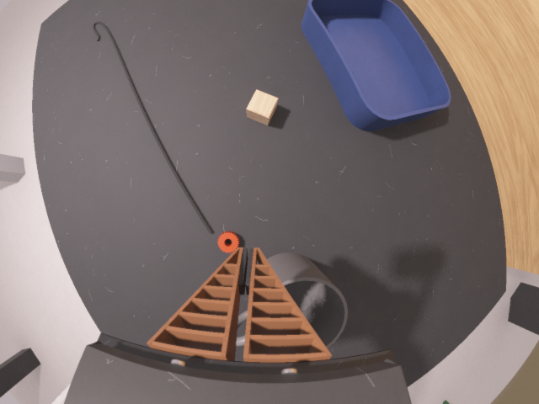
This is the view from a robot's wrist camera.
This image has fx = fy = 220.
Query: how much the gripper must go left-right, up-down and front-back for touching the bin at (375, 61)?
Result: right 0.169 meters; up 0.131 meters; forward 0.247 meters
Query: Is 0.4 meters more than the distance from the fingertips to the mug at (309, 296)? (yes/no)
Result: yes
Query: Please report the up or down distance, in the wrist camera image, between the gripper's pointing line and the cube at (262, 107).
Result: up 0.056 meters
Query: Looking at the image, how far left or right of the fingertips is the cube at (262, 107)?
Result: right 0.003 meters
